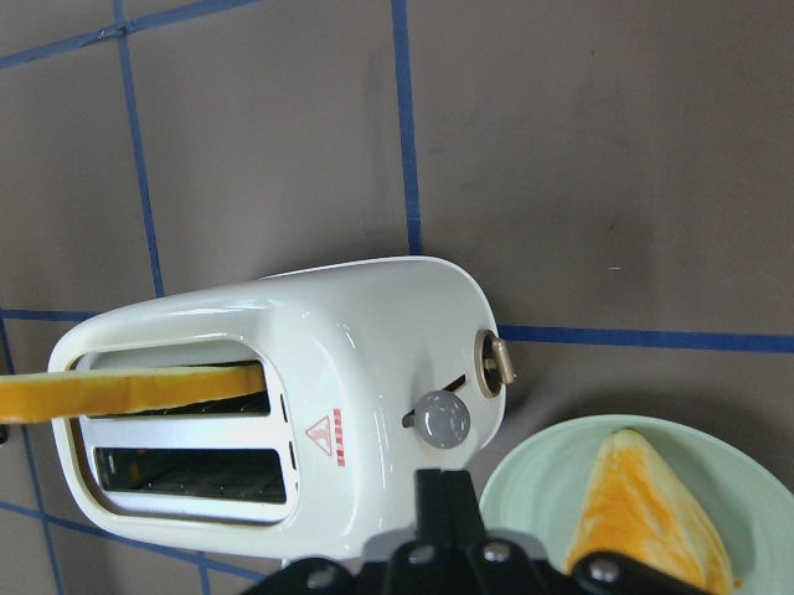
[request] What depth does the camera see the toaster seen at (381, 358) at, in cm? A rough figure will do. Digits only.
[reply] 24
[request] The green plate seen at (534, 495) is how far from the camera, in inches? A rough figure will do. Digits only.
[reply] 15
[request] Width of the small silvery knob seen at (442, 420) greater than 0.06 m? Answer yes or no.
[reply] No
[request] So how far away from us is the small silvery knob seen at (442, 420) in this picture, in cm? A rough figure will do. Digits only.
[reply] 24
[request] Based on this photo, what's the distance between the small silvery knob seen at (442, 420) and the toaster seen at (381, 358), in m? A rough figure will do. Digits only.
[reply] 0.04
